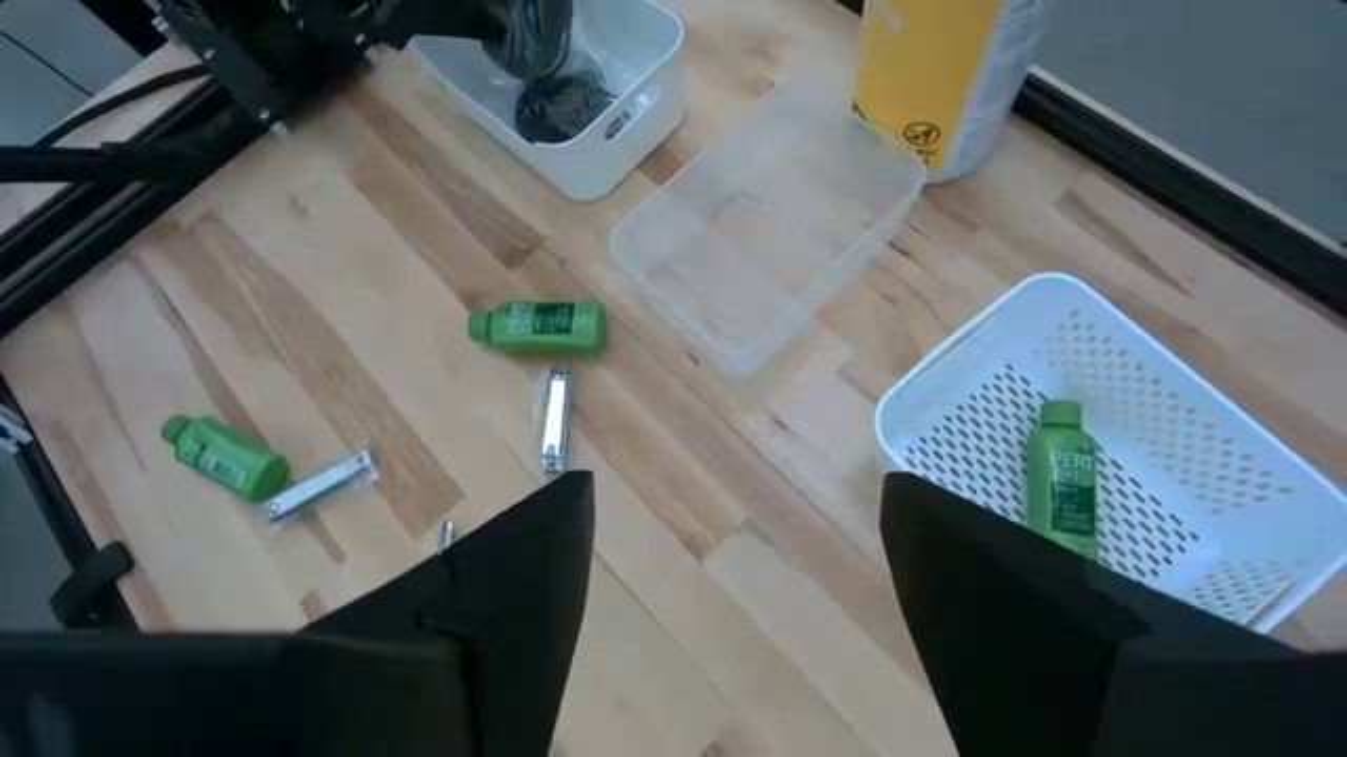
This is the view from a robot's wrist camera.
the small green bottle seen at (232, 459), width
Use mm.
roughly 36 mm

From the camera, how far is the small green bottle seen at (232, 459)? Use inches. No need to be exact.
It's 19 in away.

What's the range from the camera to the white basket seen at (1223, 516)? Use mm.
The depth is 387 mm.

